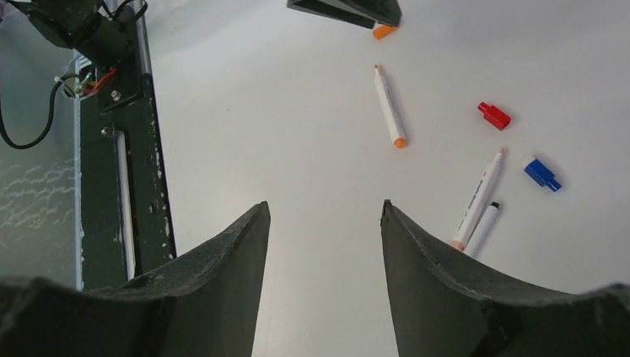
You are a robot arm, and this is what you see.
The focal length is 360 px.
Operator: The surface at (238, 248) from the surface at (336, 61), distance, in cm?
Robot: approx 39.3 centimetres
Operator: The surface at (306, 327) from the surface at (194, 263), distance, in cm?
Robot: approx 28.8 centimetres
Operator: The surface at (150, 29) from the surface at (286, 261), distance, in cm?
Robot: approx 44.5 centimetres
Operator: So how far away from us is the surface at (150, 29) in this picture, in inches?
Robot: Around 22.9 inches.
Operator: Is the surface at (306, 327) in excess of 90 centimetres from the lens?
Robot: no
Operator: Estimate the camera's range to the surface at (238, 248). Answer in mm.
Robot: The surface at (238, 248) sits about 101 millimetres away.
